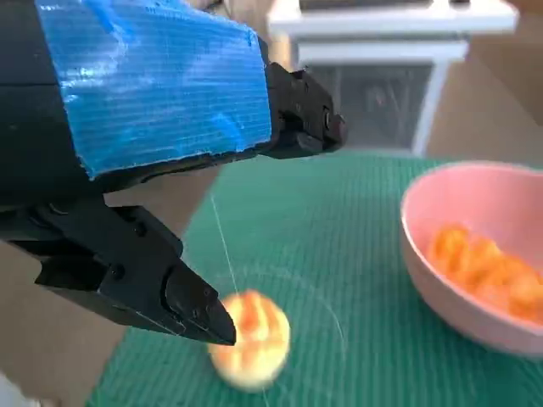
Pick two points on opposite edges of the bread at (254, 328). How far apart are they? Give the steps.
Actual size ≈ 7.6 cm
Opposite edges: (236, 387), (264, 297)
Apparent size = √((264 − 236)² + (387 − 297)²) = 94 px
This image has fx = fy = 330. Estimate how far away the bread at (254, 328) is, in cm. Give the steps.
Depth = focal length × actual size / apparent size = 330 × 7.6 / 94 = 26.7 cm
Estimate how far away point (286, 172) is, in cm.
51.8
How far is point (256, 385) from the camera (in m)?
0.267
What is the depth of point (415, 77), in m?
1.318
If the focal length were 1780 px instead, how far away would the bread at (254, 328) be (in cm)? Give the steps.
Depth = focal length × actual size / apparent size = 1780 × 7.6 / 94 = 143.9 cm
